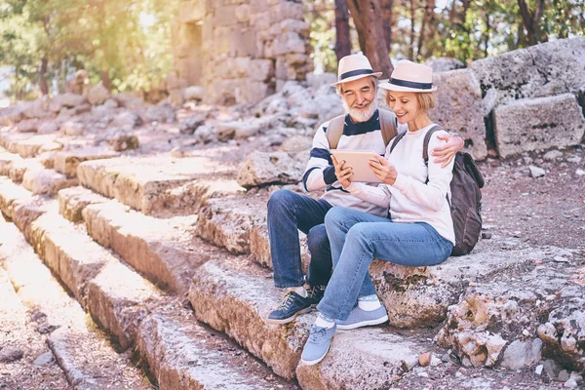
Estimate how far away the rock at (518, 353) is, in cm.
313.3
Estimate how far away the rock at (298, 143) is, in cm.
797.3
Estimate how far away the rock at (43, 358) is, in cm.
551.6
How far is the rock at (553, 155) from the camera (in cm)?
679.3
